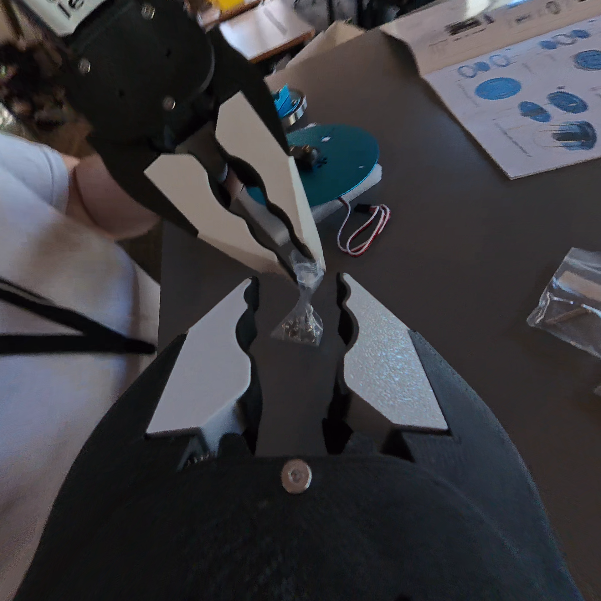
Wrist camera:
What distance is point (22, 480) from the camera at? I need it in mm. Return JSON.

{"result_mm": 143}

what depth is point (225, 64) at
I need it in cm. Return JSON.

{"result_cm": 12.8}

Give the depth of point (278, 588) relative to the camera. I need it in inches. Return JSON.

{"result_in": 1.5}

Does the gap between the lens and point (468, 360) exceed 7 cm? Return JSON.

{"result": true}

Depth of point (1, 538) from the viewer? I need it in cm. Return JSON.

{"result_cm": 13.4}

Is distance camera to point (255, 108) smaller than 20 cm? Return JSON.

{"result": true}

